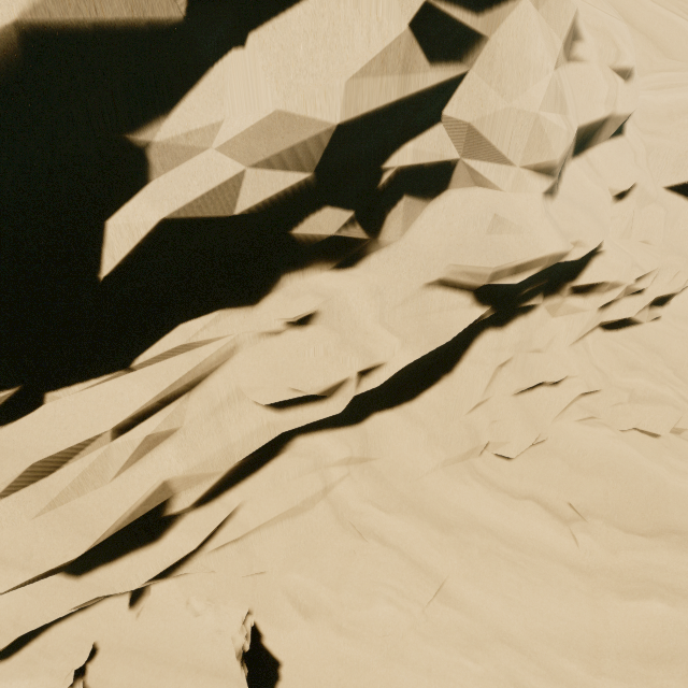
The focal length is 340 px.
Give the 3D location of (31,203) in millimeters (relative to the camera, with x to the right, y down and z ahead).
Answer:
(-2918, -1311, 3215)

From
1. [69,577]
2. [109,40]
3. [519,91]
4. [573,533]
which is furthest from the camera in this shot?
[573,533]

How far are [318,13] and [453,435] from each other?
7958mm

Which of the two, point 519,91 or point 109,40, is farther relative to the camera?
point 519,91

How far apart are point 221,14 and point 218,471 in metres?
6.21

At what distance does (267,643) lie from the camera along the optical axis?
789cm

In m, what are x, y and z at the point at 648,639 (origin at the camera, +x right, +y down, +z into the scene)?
(6.88, 6.66, 7.77)

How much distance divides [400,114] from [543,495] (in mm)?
9715

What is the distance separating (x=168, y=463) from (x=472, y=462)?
7.26m

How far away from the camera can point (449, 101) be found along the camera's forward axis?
4461mm

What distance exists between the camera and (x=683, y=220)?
28.2 feet

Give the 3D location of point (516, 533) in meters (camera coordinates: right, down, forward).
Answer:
(4.49, 4.94, 8.95)

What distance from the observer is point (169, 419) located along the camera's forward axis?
5258mm

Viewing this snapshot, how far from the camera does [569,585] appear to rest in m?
8.59

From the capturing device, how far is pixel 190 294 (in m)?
4.93

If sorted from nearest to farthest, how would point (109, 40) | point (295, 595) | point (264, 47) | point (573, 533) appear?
point (109, 40) → point (264, 47) → point (295, 595) → point (573, 533)

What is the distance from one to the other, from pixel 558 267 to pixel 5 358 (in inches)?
362

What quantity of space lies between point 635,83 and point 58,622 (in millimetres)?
16739

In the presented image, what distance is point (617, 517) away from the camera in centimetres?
877

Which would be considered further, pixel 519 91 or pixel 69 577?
pixel 69 577

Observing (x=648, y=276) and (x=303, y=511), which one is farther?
(x=648, y=276)

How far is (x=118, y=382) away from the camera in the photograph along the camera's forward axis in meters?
4.88

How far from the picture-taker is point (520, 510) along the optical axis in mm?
9141
